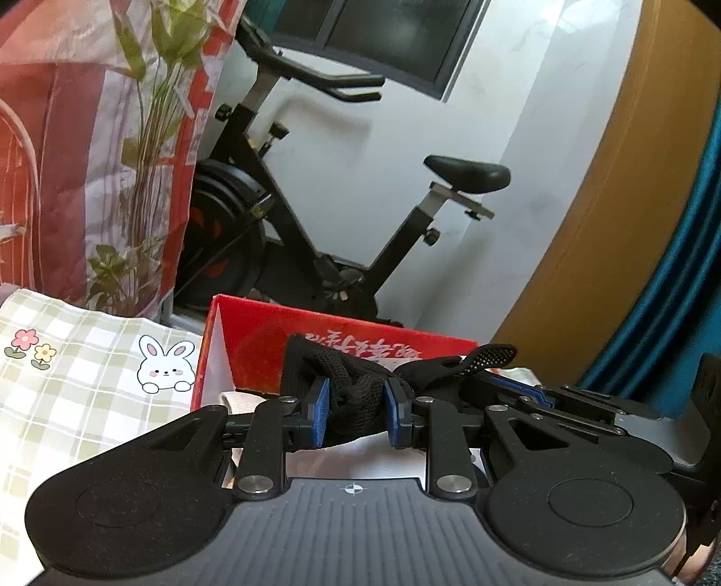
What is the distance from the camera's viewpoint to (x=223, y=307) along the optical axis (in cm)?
28.7

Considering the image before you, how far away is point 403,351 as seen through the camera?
1.189 feet

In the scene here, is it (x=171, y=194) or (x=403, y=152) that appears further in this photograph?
(x=403, y=152)

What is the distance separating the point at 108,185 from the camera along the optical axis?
1.481 feet

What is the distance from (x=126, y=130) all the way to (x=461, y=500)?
0.66 meters

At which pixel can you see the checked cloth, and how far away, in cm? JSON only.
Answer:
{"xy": [81, 388], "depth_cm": 26.0}

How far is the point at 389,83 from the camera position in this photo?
956mm

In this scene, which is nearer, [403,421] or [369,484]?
[369,484]

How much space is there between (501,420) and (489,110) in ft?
3.99

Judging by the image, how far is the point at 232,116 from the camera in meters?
0.77

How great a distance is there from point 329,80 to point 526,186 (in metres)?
0.66

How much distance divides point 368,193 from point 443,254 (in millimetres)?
364

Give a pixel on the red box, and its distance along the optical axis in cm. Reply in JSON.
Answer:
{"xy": [271, 343], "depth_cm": 31.9}

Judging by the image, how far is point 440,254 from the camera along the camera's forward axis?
1252mm

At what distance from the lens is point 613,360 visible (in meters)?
0.68

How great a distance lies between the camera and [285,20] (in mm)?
935

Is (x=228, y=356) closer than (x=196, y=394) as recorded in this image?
No

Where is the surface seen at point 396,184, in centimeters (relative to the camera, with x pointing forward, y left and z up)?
(112.9, -14.7, 42.6)

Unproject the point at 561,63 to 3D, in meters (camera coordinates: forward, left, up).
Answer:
(0.723, -0.674, 0.787)
